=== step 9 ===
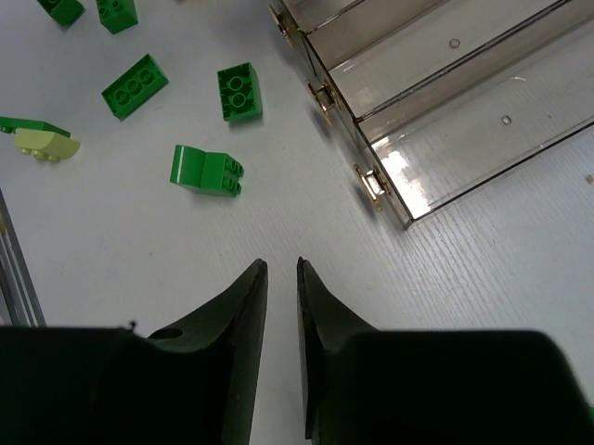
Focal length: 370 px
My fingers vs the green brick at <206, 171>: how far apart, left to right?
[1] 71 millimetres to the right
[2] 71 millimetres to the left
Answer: [2] 71 millimetres to the left
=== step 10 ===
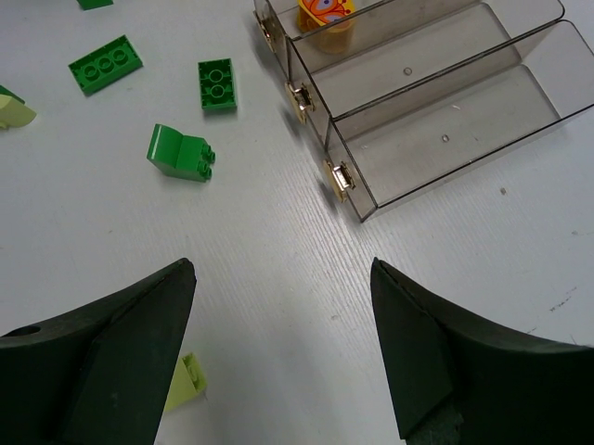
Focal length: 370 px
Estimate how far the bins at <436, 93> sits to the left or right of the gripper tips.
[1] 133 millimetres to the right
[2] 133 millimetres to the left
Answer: [1] 133 millimetres to the right
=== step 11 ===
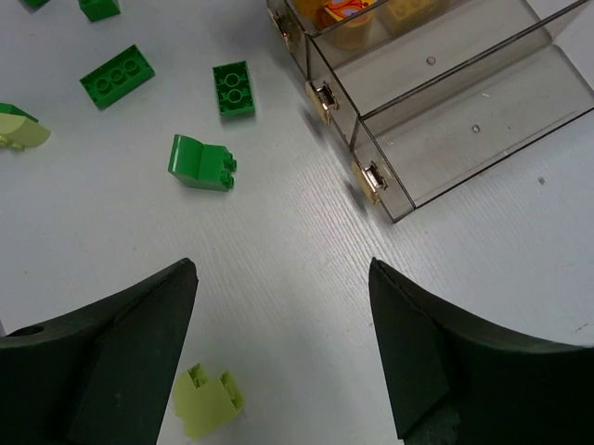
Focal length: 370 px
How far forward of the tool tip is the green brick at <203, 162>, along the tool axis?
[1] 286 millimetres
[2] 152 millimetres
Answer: [2] 152 millimetres
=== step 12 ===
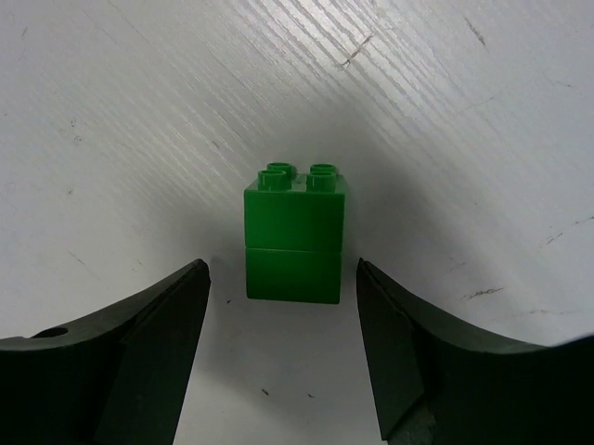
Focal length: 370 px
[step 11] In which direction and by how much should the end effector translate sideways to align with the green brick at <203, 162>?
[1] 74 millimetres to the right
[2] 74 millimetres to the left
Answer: [2] 74 millimetres to the left
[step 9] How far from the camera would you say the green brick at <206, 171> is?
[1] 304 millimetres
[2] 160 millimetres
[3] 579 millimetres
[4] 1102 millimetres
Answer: [1] 304 millimetres
